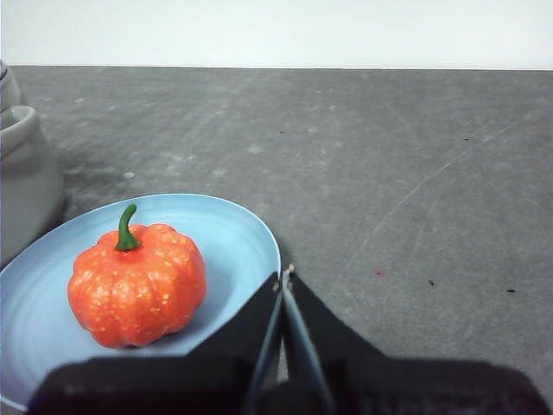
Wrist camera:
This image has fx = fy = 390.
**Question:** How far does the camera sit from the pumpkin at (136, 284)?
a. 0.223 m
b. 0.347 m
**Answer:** a.

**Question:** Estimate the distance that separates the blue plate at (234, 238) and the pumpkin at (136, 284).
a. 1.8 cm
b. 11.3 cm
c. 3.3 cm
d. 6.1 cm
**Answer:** b.

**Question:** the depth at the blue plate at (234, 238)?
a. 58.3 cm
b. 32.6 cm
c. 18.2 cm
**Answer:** b.

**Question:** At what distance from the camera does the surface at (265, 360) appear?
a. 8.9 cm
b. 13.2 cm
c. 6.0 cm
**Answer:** a.

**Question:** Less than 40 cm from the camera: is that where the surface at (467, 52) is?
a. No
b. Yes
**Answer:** a.

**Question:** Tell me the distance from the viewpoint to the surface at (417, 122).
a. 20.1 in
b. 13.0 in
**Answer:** a.

